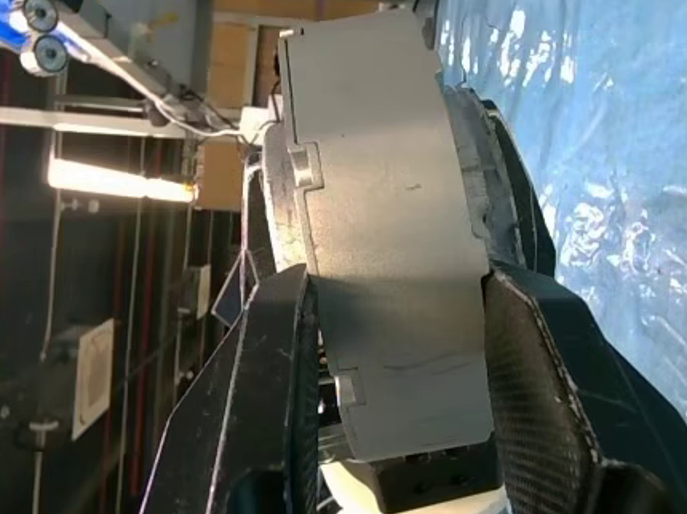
Operator: Estimate depth: the point at x=566, y=511.
Robot: 6.7 centimeters or so.
Operator: distance camera the point at x=665, y=63
Robot: Somewhere near 28.8 centimeters.
Operator: I want to know how far the point at x=288, y=227 is from the camera.
Robot: I'd say 11.3 centimeters.
Operator: What is the distance between the camera and the point at x=29, y=7?
Robot: Somewhere near 49.3 centimeters.
Operator: From where the camera is, is the point at x=596, y=198 the more distant one compared to the point at x=424, y=217? Return a boolean.
Robot: True
Operator: How far away does the point at x=395, y=265 sit from the point where this was shot?
Robot: It's 9.4 centimeters away.
